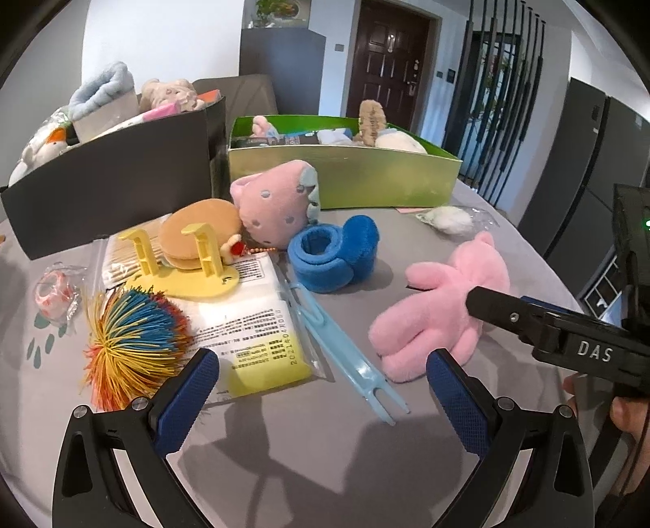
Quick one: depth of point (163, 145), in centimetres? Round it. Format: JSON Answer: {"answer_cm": 17}
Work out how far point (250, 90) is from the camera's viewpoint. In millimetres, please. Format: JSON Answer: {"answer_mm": 858}
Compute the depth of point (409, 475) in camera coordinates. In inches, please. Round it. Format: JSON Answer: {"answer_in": 4}
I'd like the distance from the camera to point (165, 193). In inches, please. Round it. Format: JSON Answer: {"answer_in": 8}
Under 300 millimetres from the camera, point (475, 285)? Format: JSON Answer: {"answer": true}
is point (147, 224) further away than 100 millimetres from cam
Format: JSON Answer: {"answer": true}
